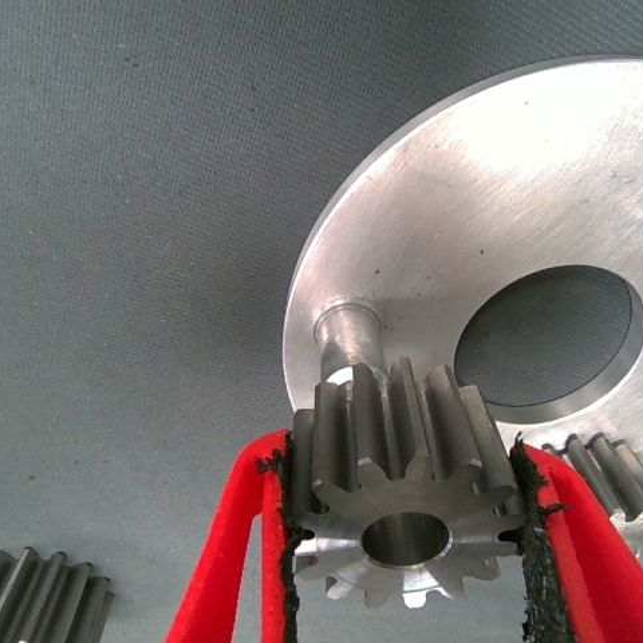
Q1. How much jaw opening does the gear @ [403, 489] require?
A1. Approx. 3.5 cm

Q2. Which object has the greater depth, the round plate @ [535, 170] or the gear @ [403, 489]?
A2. The round plate

